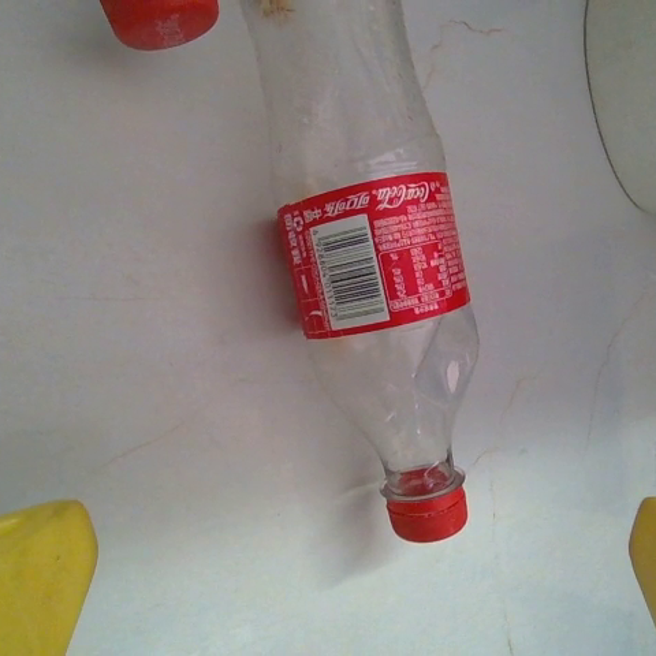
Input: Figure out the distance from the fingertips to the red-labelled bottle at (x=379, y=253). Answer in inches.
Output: 3.8 in
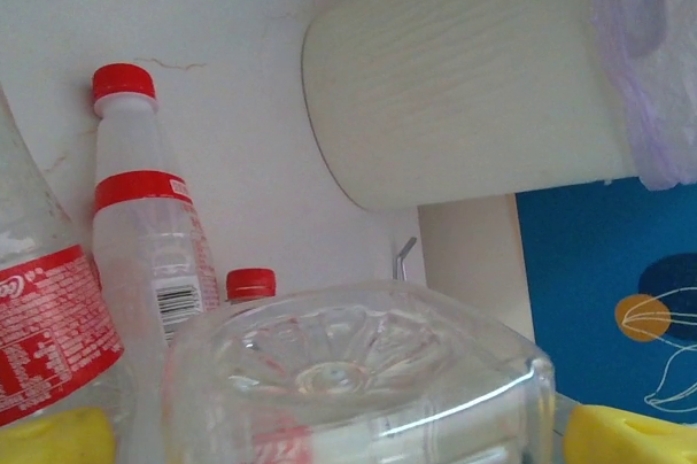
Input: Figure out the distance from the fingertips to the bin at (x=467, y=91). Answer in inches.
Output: 12.7 in
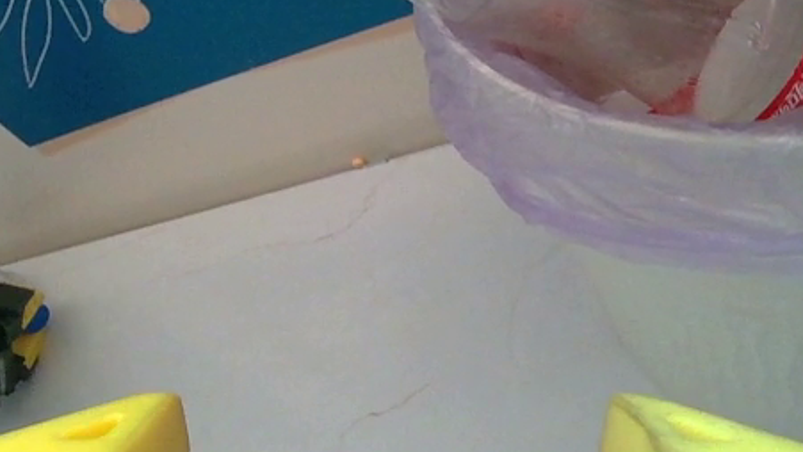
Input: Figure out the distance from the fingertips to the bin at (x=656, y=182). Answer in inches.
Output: 4.7 in
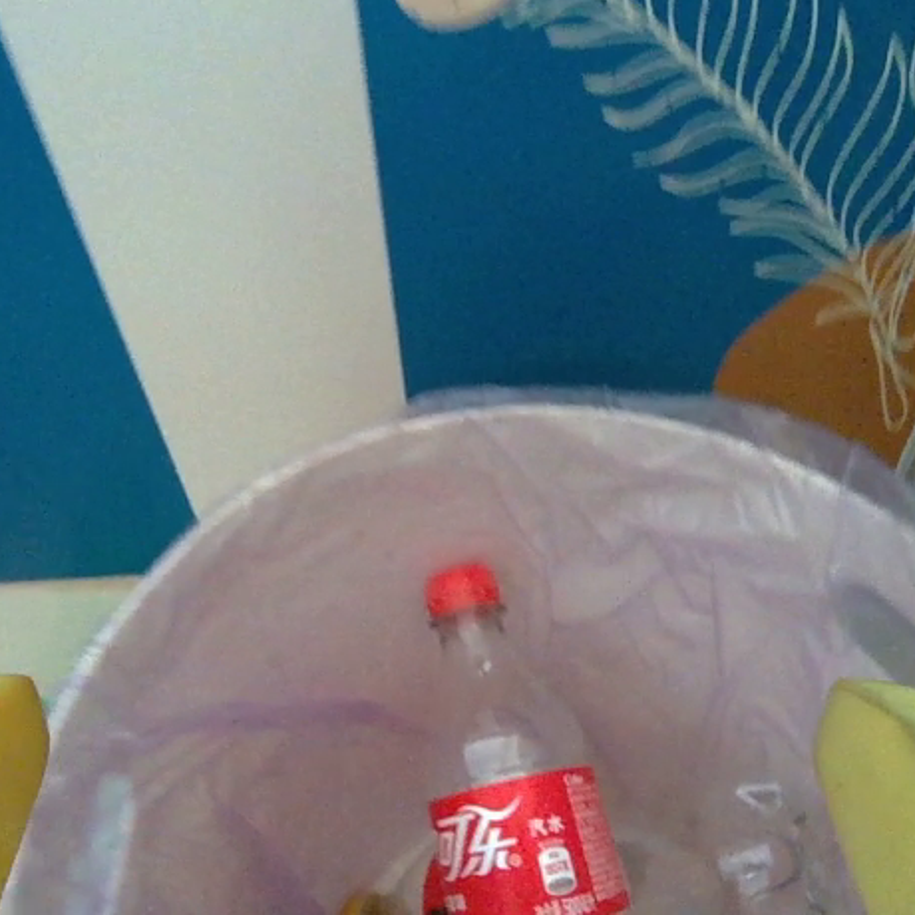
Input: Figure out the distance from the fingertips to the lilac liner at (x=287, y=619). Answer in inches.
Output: 7.8 in
